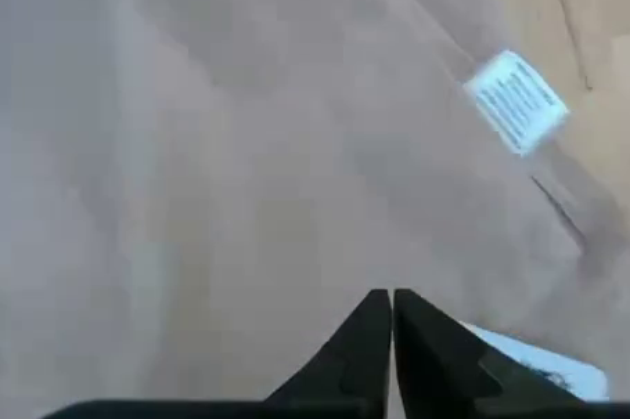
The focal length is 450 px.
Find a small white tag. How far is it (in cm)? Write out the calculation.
Location: (517, 101)
Edges: (484, 66), (546, 136)
Span in pixels = sqrt((546 - 484)^2 + (136 - 66)^2) = 94 px
Real span: about 2.8 cm
Depth = focal length * real span / span in pixels = 450 * 2.8 / 94 = 13.4 cm
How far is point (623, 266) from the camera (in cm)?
13.1
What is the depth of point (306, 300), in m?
0.131
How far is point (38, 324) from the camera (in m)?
0.131
